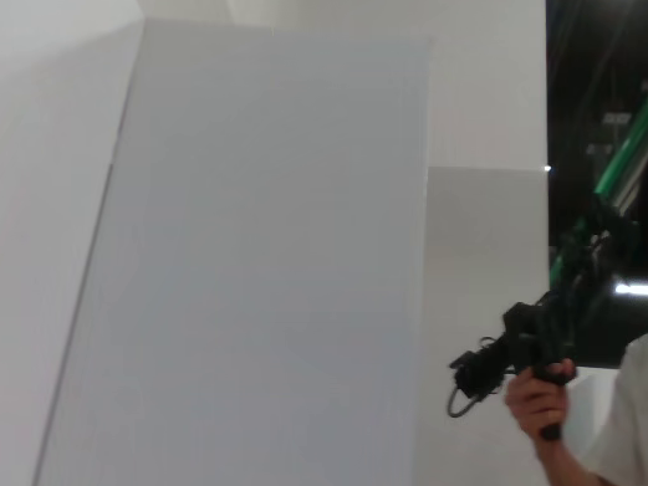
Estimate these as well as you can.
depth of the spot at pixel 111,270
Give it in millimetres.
901 millimetres
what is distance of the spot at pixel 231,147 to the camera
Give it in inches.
38.5 inches
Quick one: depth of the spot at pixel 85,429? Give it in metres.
0.819 metres
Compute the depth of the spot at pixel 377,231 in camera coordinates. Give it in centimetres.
92.2 centimetres
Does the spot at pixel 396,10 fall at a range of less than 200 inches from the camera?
yes
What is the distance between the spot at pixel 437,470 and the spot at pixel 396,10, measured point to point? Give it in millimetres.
1392 millimetres
